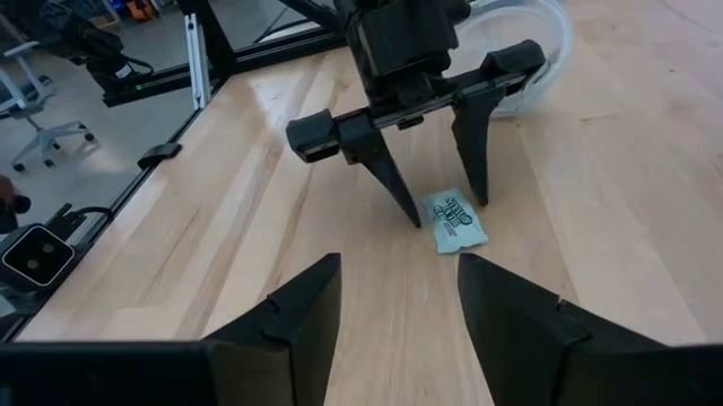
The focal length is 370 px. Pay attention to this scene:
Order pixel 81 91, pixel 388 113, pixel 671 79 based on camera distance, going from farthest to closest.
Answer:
pixel 81 91
pixel 671 79
pixel 388 113

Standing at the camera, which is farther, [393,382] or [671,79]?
[671,79]

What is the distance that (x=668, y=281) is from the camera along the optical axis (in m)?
0.193

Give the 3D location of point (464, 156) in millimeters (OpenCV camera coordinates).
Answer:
(73, -35, 262)

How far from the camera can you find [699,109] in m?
0.273

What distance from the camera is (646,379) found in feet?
0.146

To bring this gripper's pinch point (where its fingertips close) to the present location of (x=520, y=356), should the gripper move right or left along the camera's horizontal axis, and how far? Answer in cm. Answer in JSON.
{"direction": "right", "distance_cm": 2.1}

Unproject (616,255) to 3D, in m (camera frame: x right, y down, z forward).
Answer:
(0.146, 0.029, 0.211)

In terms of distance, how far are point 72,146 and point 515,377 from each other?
4022 mm

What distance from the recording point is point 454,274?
0.232 m

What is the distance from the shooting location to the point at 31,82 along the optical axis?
2.759m

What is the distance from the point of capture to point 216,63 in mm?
617

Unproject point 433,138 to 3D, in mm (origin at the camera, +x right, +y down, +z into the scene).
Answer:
(66, -63, 342)

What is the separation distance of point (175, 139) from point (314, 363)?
1.690ft

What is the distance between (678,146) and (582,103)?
0.278ft

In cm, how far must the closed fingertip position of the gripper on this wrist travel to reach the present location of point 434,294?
12.7

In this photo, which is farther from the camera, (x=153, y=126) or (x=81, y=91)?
(x=81, y=91)

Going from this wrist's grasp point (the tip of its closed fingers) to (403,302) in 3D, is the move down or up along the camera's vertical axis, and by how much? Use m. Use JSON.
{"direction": "down", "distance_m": 0.042}

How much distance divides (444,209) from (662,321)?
5.42 inches

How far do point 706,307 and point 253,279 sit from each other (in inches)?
10.60

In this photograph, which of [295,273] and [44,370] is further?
[295,273]

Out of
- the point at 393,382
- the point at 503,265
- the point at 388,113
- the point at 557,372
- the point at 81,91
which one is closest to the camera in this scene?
the point at 557,372

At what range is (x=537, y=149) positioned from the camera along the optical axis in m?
0.292

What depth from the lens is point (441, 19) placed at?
0.208 m

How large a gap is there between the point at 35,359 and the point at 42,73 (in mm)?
4271

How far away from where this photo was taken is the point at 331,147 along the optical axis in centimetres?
28.6

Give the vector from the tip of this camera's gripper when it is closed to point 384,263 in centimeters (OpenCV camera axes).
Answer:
(0.5, 2.1, 14.5)
